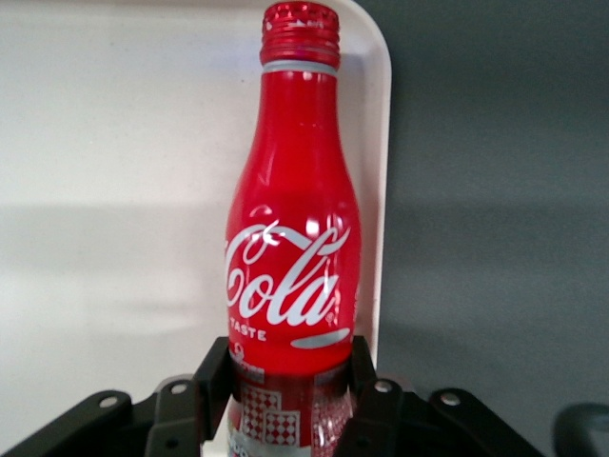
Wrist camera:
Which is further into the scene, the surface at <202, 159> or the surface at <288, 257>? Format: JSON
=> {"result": "surface at <202, 159>"}
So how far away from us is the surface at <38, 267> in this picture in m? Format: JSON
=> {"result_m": 0.175}
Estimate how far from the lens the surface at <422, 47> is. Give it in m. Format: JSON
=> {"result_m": 0.166}
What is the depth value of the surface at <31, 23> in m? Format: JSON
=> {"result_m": 0.161}
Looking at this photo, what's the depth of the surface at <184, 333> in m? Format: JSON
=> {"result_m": 0.178}
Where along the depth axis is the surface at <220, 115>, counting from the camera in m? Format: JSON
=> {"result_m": 0.168}
